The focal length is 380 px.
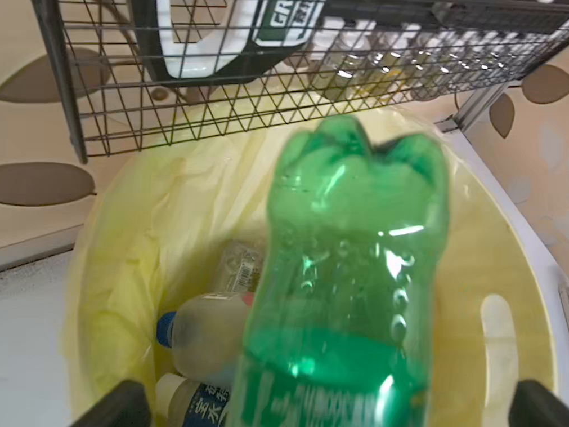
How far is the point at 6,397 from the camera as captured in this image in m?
0.402

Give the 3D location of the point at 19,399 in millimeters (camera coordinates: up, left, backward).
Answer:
(-163, 248, -403)

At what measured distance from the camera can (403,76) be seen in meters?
0.244

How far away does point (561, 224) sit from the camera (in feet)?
2.253

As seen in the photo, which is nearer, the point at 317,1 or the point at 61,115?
the point at 317,1

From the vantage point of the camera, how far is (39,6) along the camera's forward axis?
10.8 cm

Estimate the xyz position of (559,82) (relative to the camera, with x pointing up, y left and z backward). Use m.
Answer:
(0.223, -0.502, -0.617)

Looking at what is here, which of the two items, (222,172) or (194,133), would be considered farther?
(222,172)

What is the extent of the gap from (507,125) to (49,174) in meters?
0.782

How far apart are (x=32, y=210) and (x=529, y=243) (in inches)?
29.91

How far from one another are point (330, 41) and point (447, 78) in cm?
12.0

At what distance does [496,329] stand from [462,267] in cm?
4.9

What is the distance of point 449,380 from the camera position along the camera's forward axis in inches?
11.17

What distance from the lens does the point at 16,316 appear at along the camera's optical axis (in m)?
0.433

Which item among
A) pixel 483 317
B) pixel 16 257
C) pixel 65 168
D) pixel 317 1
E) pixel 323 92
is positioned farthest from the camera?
pixel 16 257

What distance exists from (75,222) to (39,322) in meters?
0.113

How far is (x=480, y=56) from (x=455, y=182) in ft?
0.295

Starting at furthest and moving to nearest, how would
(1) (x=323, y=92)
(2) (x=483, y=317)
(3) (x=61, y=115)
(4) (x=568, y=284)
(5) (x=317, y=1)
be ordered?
(4) (x=568, y=284) > (3) (x=61, y=115) > (2) (x=483, y=317) > (1) (x=323, y=92) > (5) (x=317, y=1)

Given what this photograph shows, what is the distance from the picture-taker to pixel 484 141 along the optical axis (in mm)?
784

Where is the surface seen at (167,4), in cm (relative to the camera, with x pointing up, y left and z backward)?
(7.5, 4.4, -14.6)

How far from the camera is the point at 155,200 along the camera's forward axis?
0.234 metres

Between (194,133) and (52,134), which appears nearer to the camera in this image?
(194,133)

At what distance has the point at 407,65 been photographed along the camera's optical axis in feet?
0.775
